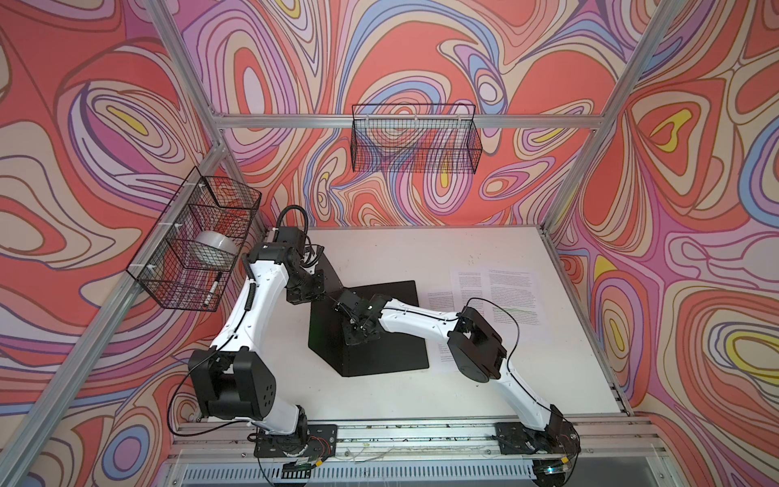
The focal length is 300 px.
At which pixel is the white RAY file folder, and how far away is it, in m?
(409, 350), 0.901 m
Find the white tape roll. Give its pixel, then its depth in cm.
(218, 240), 75.2 cm
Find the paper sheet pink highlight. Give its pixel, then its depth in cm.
(440, 300), 102.0 cm
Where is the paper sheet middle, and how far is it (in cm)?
(471, 288), 105.6 cm
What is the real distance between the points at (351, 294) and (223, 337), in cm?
35.1
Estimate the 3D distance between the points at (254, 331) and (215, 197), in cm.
60.6
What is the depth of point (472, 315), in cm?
58.1
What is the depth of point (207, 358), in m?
0.42
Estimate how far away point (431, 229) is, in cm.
127.5
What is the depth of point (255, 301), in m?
0.49
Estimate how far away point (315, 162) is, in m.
1.05
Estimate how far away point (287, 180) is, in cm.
110.1
